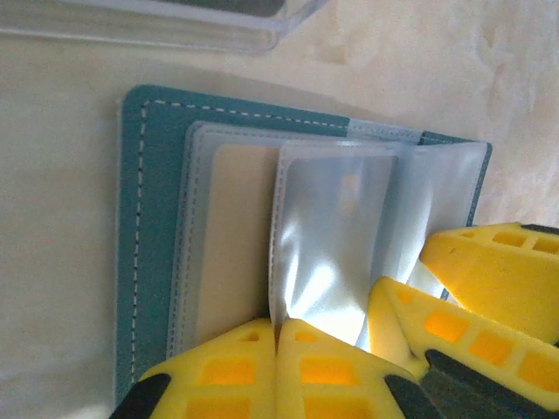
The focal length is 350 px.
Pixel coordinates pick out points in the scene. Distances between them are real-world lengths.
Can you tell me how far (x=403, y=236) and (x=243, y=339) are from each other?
0.073 m

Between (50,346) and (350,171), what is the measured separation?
82mm

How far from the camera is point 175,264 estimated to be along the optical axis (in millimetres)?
75

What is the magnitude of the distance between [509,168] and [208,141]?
19.0 cm

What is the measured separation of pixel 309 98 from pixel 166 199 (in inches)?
1.84

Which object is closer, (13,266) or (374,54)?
(13,266)

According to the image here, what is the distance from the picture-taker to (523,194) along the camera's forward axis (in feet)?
0.719

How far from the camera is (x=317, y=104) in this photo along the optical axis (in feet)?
0.305

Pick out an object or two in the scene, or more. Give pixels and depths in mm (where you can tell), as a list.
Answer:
- clear plastic box [175, 26]
- clear sleeve [336, 227]
- teal cover [148, 244]: 70 mm

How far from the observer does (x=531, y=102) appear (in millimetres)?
180

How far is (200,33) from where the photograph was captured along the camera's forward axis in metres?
0.067

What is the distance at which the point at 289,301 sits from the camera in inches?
3.76

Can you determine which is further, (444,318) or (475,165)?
(475,165)

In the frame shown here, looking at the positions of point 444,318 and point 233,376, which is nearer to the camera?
point 233,376

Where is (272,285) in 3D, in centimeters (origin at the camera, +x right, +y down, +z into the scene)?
(0.0, 1.9, 8.9)

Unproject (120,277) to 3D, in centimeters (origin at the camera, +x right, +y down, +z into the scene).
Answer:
(-3.1, 1.3, 7.0)

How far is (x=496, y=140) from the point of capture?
0.554ft

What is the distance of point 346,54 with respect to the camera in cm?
9.3
